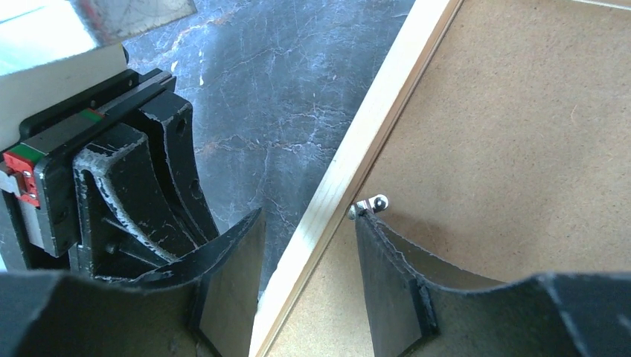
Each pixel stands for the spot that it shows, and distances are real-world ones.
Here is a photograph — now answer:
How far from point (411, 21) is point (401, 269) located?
0.115 metres

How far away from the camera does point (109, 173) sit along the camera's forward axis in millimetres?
98

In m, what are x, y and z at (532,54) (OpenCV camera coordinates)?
(0.087, -0.050, 0.126)

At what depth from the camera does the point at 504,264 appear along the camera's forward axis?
12.6cm

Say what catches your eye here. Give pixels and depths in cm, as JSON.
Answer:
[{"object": "small metal clip", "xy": [370, 204], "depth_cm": 15.5}, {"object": "board", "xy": [506, 149], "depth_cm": 12.9}]

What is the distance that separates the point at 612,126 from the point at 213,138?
0.220m

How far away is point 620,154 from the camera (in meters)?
0.110

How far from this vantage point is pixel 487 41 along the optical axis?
0.445 feet

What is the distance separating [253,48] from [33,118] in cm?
15.2

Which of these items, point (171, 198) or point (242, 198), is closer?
point (171, 198)

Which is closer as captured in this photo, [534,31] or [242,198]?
[534,31]

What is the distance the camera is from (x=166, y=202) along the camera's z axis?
5.21 inches

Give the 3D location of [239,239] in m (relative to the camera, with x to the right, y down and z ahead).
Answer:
(-0.024, 0.019, 0.102)

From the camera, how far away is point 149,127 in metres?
0.121

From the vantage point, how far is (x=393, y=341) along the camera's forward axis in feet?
0.265

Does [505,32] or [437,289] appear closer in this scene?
[437,289]

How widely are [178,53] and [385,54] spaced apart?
196 mm

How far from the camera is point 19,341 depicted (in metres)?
0.030
